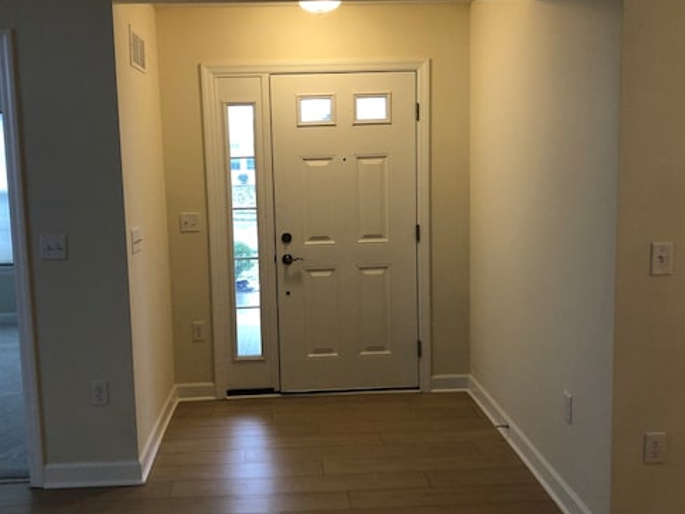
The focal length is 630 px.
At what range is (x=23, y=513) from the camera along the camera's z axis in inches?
103

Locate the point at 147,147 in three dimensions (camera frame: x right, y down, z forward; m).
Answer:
(-1.05, -0.59, 3.34)

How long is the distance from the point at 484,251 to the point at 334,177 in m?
1.01

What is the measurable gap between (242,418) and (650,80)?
2.68m

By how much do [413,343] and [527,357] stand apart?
1.06 meters

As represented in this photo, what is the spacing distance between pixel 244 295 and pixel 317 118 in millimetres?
1195

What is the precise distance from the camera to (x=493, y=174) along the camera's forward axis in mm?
3499

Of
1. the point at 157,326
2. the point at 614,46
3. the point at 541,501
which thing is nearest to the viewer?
the point at 614,46

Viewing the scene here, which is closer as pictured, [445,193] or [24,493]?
[24,493]

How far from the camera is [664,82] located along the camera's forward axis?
2.11 metres

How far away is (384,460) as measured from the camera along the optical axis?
122 inches

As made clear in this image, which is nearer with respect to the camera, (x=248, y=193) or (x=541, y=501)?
(x=541, y=501)

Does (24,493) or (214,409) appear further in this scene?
(214,409)

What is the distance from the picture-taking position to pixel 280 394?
4001 millimetres

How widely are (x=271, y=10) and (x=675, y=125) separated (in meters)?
2.42

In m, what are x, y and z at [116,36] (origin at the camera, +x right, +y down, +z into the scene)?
(-0.99, -0.96, 2.70)

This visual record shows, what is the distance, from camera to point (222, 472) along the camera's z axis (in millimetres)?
2972

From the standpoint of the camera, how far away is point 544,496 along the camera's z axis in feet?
8.99

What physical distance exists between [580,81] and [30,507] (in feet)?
9.35

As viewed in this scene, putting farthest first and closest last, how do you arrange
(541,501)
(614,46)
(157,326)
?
(157,326) > (541,501) > (614,46)

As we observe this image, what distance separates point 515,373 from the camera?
3.24 metres

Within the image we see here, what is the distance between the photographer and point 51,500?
8.91 ft

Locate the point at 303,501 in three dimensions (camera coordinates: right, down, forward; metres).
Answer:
(-0.17, 1.05, 2.69)
